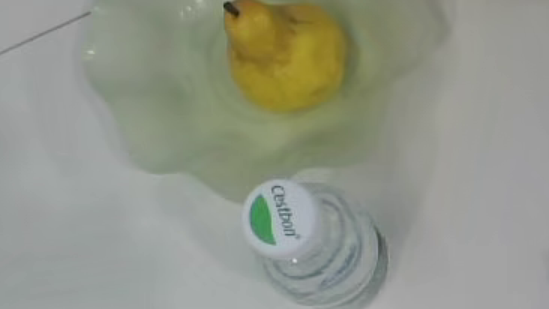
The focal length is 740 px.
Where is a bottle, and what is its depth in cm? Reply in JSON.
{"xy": [320, 248], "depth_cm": 30.2}
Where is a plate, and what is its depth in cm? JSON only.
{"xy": [141, 89], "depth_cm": 47.6}
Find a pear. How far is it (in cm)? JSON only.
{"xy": [285, 54], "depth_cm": 42.8}
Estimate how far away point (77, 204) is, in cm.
50.2
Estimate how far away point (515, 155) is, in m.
0.455
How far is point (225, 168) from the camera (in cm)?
46.9
